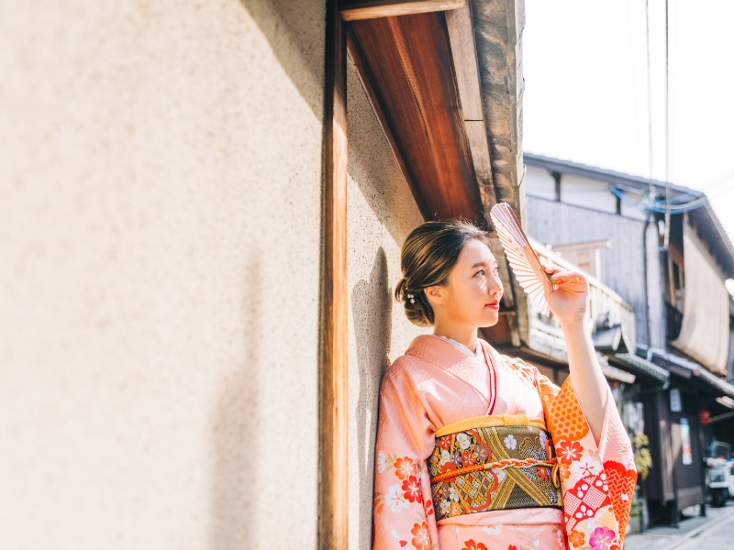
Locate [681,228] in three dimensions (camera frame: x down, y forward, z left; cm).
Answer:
(-125, 1822, -846)

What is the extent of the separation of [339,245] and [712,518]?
19.1 m

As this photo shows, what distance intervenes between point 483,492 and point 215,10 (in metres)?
1.99

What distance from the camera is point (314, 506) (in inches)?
71.5

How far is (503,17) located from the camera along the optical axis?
2.44m

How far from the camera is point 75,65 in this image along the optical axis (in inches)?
35.9

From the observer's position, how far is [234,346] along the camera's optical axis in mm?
1371

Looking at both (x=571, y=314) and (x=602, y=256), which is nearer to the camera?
(x=571, y=314)

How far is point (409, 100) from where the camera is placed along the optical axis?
3.02m

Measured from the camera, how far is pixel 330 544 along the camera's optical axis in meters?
1.82

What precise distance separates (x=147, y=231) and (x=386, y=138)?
228 centimetres

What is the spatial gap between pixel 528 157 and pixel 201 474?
58.1ft

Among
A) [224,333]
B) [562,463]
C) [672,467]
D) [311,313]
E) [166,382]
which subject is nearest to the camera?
[166,382]

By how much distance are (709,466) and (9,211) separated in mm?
24366

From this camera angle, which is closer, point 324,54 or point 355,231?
point 324,54

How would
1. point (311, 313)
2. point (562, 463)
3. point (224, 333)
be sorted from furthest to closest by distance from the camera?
point (562, 463) > point (311, 313) > point (224, 333)

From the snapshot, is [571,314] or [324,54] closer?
[324,54]

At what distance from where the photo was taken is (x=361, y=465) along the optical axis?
235cm

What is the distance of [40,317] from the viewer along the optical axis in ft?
2.76

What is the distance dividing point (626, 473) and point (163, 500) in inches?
93.3

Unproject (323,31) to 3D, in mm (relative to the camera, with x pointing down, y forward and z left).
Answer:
(-761, 2120, 136)

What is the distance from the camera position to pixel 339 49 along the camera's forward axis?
7.15 ft

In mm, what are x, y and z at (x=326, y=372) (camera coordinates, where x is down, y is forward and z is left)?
(276, 1915, 115)
